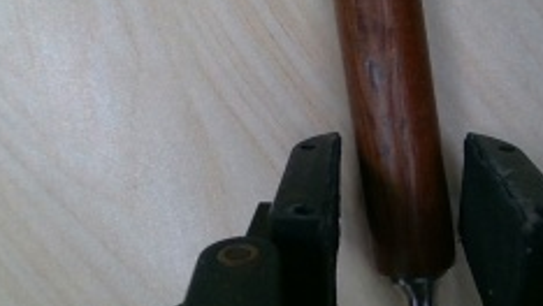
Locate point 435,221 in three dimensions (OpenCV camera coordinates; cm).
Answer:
(2.9, 1.2, 8.6)

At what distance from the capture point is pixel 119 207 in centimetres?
12.6

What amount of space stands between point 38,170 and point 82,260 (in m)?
0.024

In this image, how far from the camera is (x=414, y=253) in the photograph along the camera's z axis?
3.40 inches

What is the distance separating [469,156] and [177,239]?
72 mm

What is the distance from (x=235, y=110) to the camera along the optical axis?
12.1cm

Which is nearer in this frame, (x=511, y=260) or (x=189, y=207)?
(x=511, y=260)

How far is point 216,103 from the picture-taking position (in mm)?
121

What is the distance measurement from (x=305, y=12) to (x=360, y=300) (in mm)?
69

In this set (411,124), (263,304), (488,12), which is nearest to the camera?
(263,304)

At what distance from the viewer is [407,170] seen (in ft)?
0.281

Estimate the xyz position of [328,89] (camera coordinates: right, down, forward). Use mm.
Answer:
(14, -15, 117)

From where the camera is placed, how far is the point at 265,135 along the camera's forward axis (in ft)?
0.394

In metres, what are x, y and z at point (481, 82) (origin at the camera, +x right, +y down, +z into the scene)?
(0.049, -0.017, 0.112)

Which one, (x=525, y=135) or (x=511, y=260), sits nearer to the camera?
(x=511, y=260)

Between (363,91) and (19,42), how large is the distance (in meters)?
0.085

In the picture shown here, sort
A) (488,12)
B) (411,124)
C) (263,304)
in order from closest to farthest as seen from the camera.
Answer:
1. (263,304)
2. (411,124)
3. (488,12)

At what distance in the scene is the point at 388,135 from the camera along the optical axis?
8.6 cm

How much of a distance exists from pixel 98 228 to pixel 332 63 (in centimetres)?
6.8

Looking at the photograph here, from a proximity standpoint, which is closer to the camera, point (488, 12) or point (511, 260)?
point (511, 260)

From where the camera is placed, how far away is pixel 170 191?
124 mm

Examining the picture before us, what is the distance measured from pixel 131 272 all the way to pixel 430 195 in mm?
76

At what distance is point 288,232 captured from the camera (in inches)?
2.89
